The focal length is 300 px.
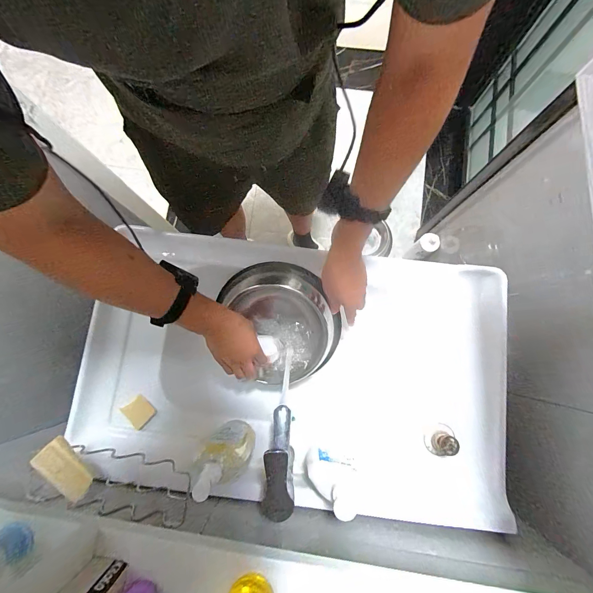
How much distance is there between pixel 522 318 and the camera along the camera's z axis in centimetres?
67.3

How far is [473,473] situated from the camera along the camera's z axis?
55.1cm

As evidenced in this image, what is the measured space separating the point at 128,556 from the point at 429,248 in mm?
1182

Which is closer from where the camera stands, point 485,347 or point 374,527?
point 374,527

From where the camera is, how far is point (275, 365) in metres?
0.642

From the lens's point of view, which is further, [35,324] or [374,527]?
[35,324]

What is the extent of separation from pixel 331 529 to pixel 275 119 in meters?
0.644

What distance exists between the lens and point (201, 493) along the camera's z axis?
14.62 inches

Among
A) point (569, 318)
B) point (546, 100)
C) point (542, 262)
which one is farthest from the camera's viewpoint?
point (546, 100)

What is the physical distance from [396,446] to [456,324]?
277mm

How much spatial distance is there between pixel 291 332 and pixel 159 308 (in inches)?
11.48

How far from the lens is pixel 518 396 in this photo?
66.0cm

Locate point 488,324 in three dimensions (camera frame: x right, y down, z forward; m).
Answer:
(0.384, 0.056, 0.608)

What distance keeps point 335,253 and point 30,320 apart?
0.656m

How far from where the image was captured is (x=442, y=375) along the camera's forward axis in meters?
0.632

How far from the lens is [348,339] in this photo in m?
0.705

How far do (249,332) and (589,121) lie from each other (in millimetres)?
508

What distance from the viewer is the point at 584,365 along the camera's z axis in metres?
0.550

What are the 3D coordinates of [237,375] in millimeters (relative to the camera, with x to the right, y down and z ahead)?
(-112, 149, 575)

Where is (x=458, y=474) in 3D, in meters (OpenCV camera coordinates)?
(0.295, 0.324, 0.554)

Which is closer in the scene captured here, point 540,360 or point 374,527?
point 374,527

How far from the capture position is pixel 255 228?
1.404m

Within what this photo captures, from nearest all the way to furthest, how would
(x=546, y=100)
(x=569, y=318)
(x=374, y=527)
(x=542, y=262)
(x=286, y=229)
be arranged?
(x=374, y=527) < (x=569, y=318) < (x=542, y=262) < (x=546, y=100) < (x=286, y=229)
